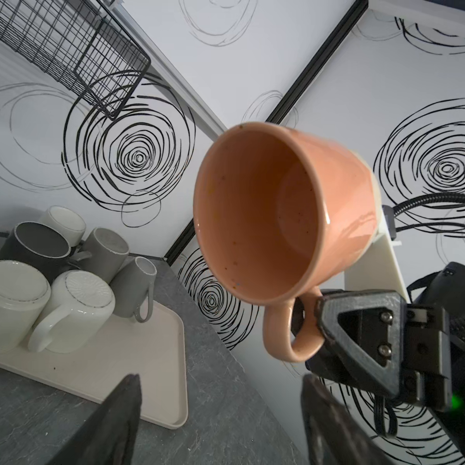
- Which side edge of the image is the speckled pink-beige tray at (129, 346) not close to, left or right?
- right
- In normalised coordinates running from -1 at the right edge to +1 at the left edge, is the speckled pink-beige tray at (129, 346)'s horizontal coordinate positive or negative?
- positive
